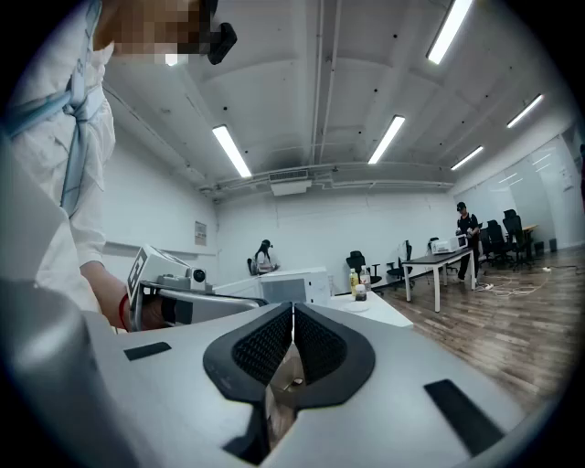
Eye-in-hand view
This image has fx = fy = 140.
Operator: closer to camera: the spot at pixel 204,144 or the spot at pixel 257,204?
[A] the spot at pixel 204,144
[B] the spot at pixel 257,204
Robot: [A]
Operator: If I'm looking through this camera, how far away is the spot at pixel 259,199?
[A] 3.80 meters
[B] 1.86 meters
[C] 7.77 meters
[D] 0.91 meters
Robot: [A]
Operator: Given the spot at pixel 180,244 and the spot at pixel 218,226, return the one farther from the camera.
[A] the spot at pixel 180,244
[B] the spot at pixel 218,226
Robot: [B]
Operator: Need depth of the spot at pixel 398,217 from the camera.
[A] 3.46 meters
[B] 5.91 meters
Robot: [A]
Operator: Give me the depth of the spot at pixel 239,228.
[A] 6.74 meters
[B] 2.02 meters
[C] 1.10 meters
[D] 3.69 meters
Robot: [D]
